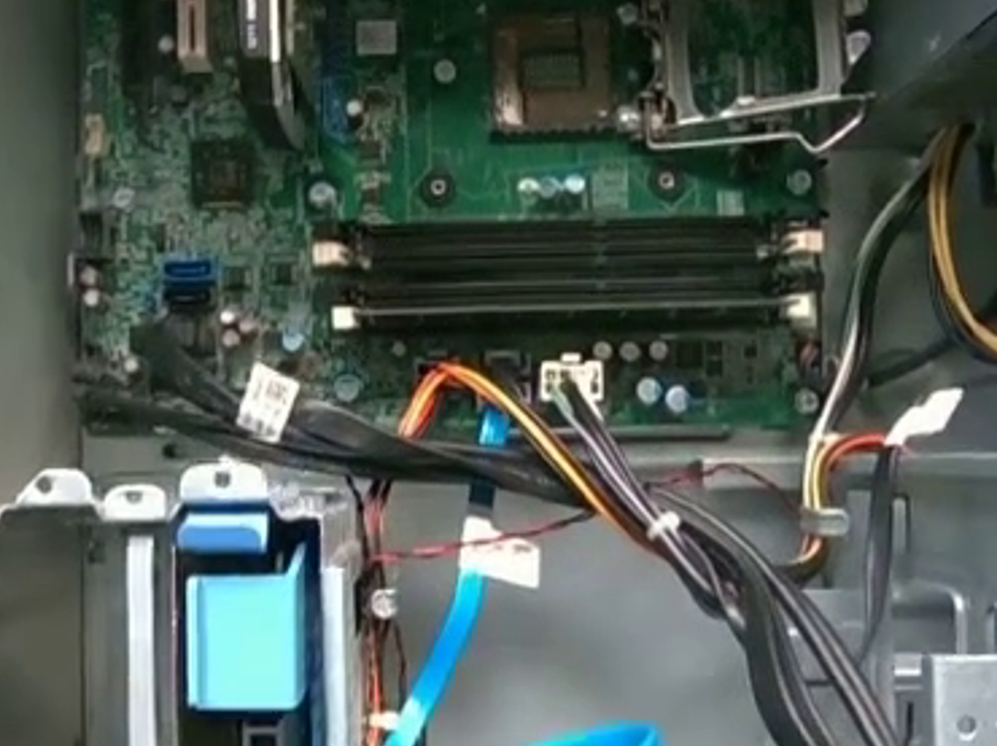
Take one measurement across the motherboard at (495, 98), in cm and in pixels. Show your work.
Physical span ≈ 24.5 cm
Endpoints: (84, 93), (846, 103)
Apparent span = √((846 − 84)² + (103 − 93)²) = 762 px
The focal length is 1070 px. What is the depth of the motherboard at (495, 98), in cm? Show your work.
Distance = focal length × physical span ÷ apparent span = 1070 × 24.5 ÷ 762 = 34.4 cm
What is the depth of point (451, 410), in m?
0.33
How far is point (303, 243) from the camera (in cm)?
35.4
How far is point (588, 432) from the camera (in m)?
0.30
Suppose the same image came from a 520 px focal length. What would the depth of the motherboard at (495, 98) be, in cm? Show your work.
Distance = focal length × physical span ÷ apparent span = 520 × 24.5 ÷ 762 = 16.7 cm
